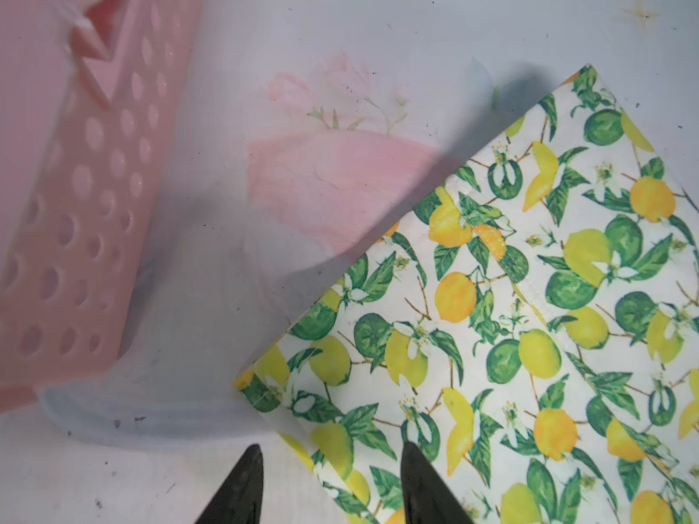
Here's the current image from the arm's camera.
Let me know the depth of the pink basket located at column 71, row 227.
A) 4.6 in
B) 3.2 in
B
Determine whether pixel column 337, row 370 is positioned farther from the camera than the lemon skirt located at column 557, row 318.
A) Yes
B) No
B
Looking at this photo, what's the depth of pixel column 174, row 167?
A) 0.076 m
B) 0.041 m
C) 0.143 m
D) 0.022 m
C
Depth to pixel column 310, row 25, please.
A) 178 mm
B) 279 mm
A
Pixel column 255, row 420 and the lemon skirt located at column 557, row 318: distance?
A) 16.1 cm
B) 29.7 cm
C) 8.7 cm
A
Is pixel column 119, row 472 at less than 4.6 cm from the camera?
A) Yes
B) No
B
